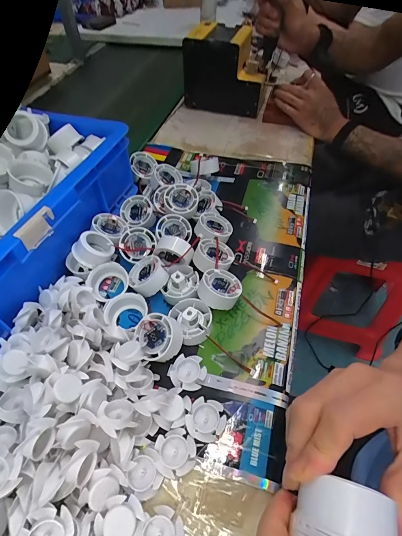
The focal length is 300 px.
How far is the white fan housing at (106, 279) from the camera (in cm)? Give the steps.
Endpoints: (93, 293), (125, 270)
Real size ~ 5.3 cm
Size in pixels = sqrt((125 - 93)**2 + (293 - 270)**2) = 39 px
Depth = focal length * real size / size in pixels = 300 * 5.3 / 39 = 40.8 cm
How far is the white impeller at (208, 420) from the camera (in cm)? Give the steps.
Endpoints: (202, 397), (202, 443)
Real size ~ 4.7 cm
Size in pixels = 443 - 397 = 46 px
Depth = focal length * real size / size in pixels = 300 * 4.7 / 46 = 30.7 cm
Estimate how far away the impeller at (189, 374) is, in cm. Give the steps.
Endpoints: (167, 372), (207, 372)
Real size ~ 4.5 cm
Size in pixels = 207 - 167 = 40 px
Depth = focal length * real size / size in pixels = 300 * 4.5 / 40 = 33.8 cm
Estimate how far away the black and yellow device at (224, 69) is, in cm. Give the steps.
Endpoints: (224, 24), (224, 114)
Real size ~ 22.0 cm
Size in pixels = 114 - 24 = 90 px
Depth = focal length * real size / size in pixels = 300 * 22.0 / 90 = 73.3 cm
